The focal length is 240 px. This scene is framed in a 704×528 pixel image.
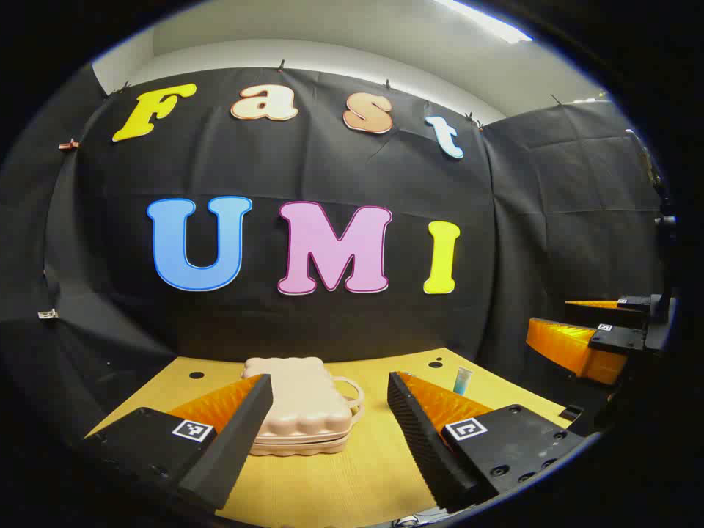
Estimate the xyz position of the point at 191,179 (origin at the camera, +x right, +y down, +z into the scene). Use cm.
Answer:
(-50.6, -31.4, 58.5)

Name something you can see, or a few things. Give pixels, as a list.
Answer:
- closed suitcase (299, 407)
- bench (345, 484)

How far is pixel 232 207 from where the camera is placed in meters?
0.633

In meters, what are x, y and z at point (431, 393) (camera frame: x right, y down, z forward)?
(0.045, 0.079, 0.106)

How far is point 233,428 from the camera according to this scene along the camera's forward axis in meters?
0.066

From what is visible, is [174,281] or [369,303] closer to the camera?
[174,281]

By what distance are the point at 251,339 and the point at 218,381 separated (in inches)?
8.38

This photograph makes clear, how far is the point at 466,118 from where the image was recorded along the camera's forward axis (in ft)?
3.103

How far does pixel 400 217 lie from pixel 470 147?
65.1cm

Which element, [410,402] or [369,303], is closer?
[410,402]

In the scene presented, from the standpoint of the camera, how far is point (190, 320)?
25.41 inches

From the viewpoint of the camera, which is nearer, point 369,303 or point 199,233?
point 199,233

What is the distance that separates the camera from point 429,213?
863 millimetres

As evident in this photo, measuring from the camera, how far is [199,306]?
2.116ft

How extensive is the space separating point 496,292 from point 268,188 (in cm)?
109.3

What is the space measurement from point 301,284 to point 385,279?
11.22 inches

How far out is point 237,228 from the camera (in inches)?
25.27

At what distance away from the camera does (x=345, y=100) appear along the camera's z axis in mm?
735
